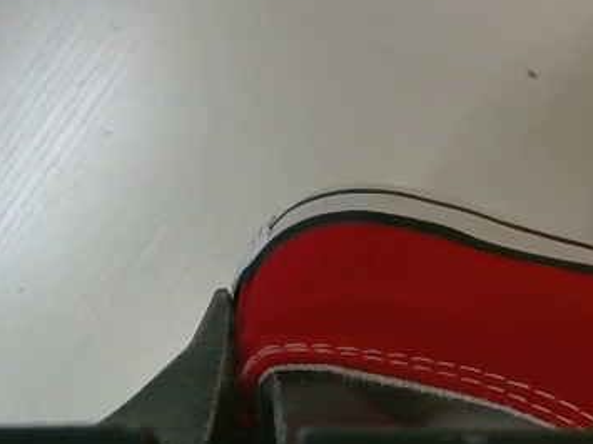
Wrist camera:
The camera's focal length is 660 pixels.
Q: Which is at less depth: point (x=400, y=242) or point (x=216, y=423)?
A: point (x=216, y=423)
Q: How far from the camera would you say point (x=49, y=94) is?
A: 32.9 centimeters
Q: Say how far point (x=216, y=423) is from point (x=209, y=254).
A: 27.0 centimeters
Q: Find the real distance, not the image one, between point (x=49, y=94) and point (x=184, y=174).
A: 8.1 centimeters
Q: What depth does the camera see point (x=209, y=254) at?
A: 34.5 centimeters
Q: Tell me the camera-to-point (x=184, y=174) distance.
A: 33.8 centimeters
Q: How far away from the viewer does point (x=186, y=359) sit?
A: 10.2 centimeters
